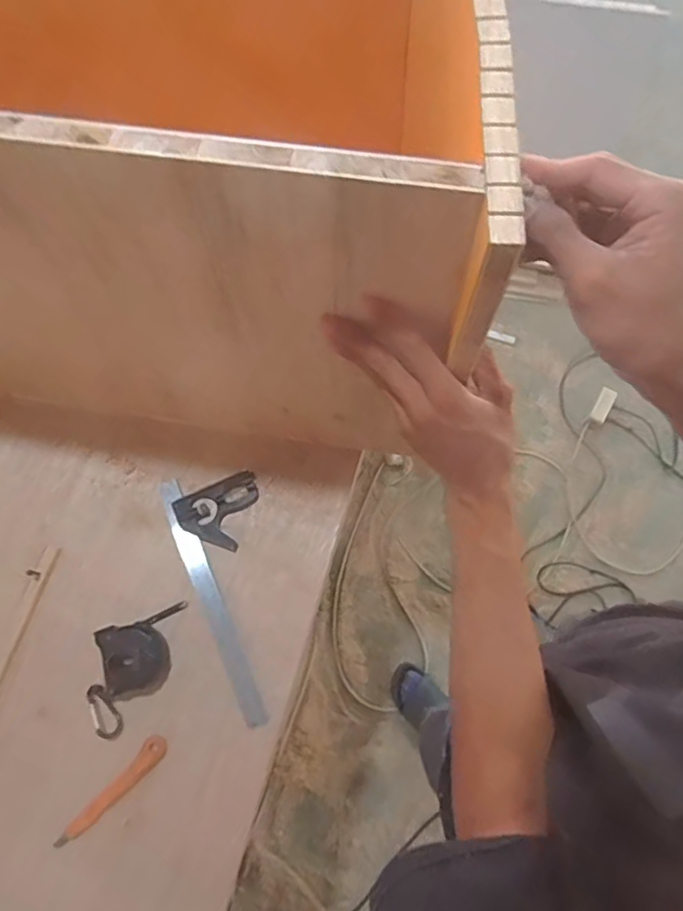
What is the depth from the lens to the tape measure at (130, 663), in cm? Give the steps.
Edges: (185, 602), (100, 738)
Actual span across the view ≈ 18.0 cm
Apparent span = √((185 − 100)² + (738 − 602)²) = 160 px
Focal length ≈ 570 px
Distance from the camera = focal length × actual span / apparent span = 570 × 18.0 / 160 = 64.1 cm
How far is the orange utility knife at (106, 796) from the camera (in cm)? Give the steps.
Edges: (162, 736), (60, 847)
Actual span across the view ≈ 16.3 cm
Apparent span = √((162 − 60)² + (847 − 736)²) = 151 px
Distance from the camera = focal length × actual span / apparent span = 570 × 16.3 / 151 = 61.5 cm
